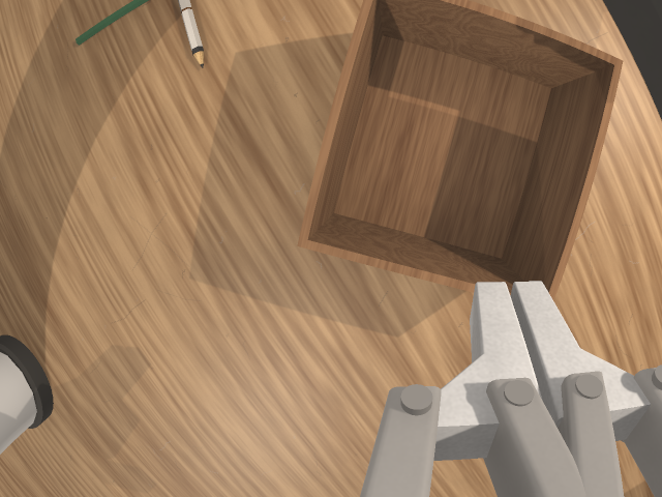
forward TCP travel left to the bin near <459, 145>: 164 millimetres.
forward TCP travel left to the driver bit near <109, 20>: 200 millimetres.
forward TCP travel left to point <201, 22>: 200 millimetres.
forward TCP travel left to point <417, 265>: 77 millimetres.
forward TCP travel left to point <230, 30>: 196 millimetres.
